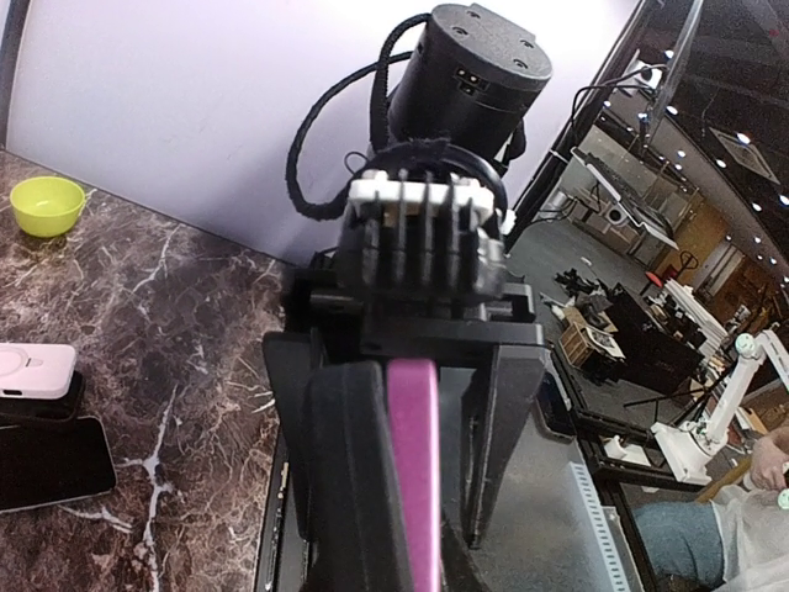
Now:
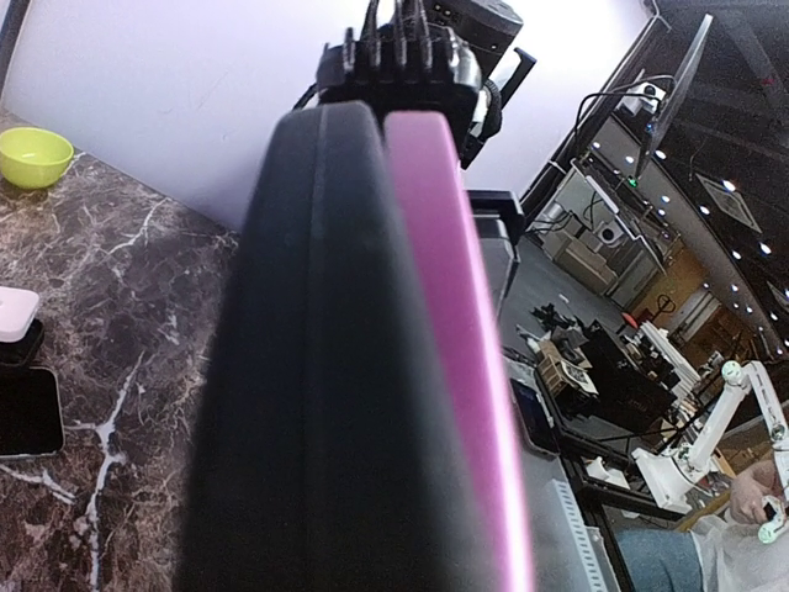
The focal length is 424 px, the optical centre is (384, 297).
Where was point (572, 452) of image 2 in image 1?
[590, 431]
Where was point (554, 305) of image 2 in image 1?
[576, 269]
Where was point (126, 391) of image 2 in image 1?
[165, 425]
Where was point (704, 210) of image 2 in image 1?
[721, 163]
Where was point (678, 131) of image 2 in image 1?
[688, 86]
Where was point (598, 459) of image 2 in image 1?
[615, 438]
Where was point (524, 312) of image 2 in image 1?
[547, 279]
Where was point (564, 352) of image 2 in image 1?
[588, 317]
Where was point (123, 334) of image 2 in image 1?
[156, 371]
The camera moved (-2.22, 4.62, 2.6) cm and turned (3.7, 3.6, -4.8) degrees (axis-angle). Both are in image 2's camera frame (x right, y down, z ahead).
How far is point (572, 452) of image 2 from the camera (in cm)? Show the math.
Match in image 1: (590, 431)
Lens distortion: too large to triangulate
Depth: about 66.5 cm
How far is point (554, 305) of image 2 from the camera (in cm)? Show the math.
Match in image 1: (576, 269)
Lens distortion: too large to triangulate
Depth: about 438.8 cm
